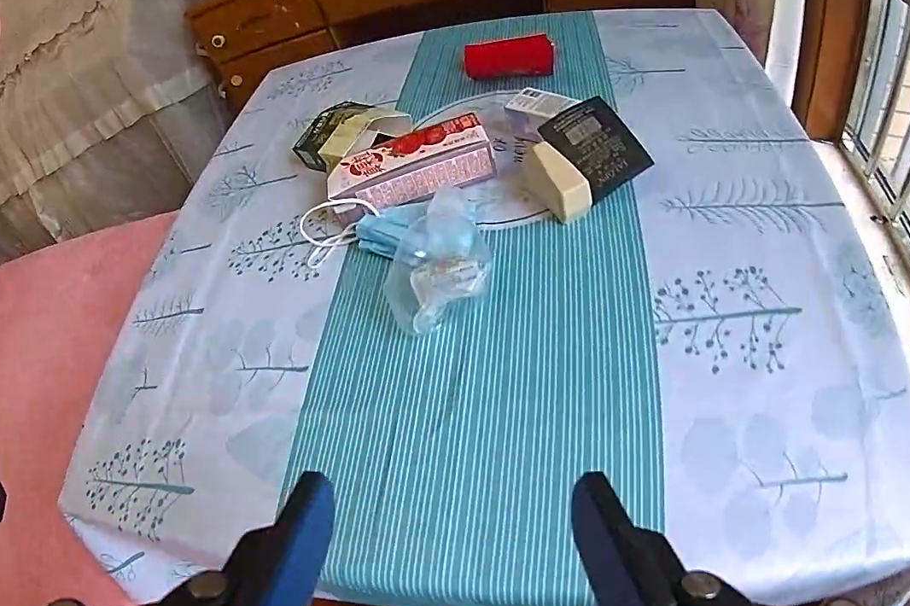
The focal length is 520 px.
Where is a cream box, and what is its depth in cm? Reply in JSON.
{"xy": [561, 181], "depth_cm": 35.0}
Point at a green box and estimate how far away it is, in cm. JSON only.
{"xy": [340, 133], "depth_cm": 44.8}
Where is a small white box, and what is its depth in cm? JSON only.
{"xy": [533, 102], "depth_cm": 41.3}
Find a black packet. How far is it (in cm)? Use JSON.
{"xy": [596, 142], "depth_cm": 36.0}
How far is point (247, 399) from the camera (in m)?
0.359
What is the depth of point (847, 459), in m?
0.236
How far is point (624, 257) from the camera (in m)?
0.348
